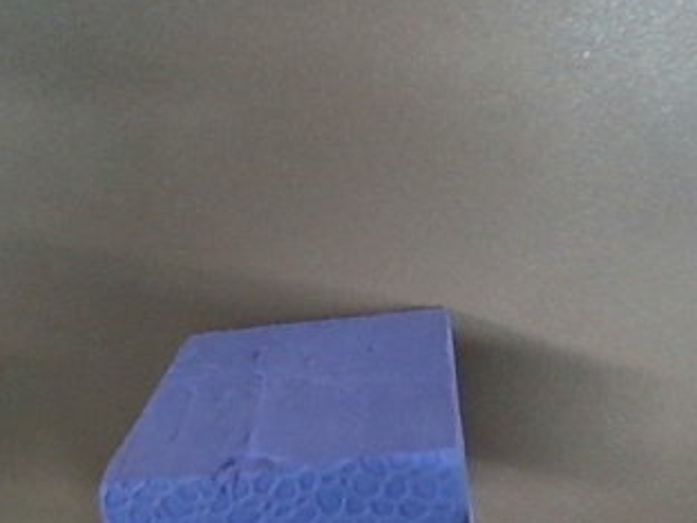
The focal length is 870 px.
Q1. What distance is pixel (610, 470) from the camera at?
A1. 19.7 centimetres.

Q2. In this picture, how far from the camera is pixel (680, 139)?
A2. 17.3 centimetres.

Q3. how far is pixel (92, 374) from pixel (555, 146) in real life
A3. 11.5 centimetres.

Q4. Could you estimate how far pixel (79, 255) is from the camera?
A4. 19.0 centimetres.

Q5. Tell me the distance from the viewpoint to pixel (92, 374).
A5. 19.9 centimetres.

